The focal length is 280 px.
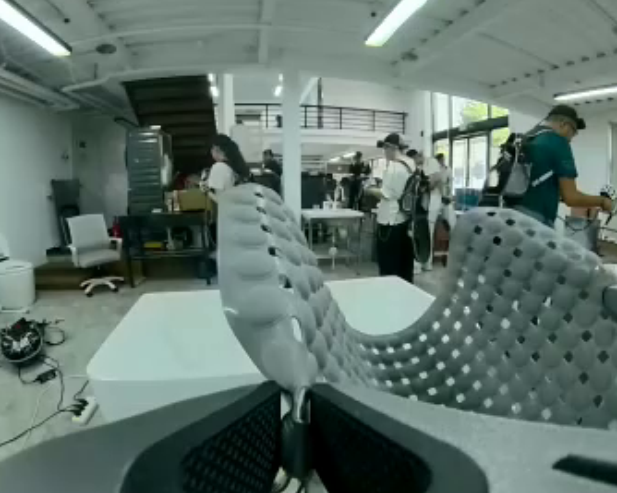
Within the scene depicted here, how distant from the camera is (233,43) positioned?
10.026ft

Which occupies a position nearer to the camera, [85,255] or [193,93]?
[85,255]

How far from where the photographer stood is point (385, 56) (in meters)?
3.45

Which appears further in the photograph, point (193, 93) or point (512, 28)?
point (193, 93)

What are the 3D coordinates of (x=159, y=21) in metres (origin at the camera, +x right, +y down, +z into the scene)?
(-1.571, -2.445, 2.307)

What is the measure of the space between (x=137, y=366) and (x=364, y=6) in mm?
3458

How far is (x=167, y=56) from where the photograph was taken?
304.0cm

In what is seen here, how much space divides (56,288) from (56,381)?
2.36 meters

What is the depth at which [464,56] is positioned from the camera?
3.20m

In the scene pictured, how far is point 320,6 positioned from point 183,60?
190.4 centimetres

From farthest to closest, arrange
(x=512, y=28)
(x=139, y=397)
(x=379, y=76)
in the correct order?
1. (x=379, y=76)
2. (x=512, y=28)
3. (x=139, y=397)

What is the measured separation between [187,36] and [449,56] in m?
3.46

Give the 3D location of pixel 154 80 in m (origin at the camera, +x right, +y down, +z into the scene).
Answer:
(-2.319, -2.552, 3.556)

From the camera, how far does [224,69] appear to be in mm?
3347

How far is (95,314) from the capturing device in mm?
2350

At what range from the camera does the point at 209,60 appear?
3.17 metres

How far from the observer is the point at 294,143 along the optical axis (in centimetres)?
368.6

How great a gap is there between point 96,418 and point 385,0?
4007 mm

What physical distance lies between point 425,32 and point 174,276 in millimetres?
4498

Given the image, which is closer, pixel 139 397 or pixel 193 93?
pixel 139 397

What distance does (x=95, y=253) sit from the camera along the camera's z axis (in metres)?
2.92

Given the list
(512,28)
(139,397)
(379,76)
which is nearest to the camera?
(139,397)

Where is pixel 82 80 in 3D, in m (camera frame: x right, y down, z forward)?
(-3.159, -2.380, 2.928)
